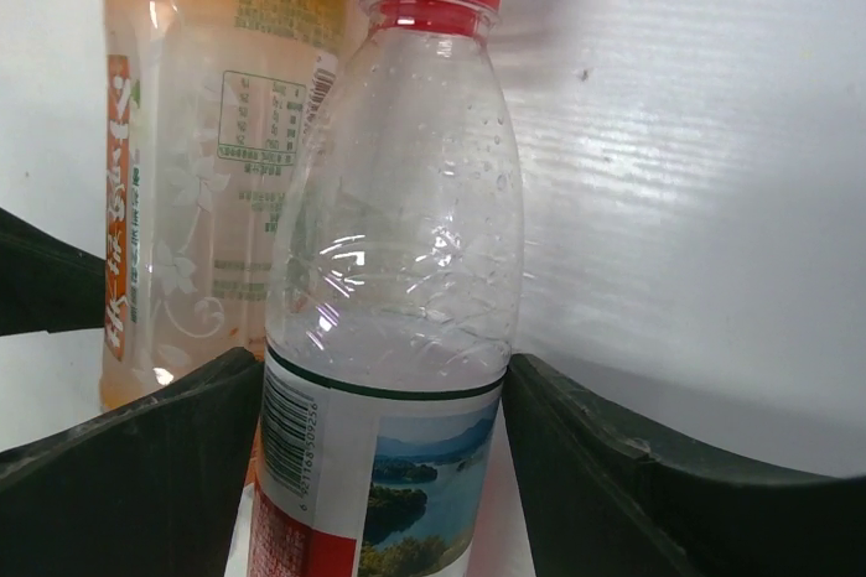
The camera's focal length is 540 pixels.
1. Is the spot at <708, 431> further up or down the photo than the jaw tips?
down
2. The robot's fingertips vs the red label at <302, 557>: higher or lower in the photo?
higher
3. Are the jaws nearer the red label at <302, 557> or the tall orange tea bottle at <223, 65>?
the red label
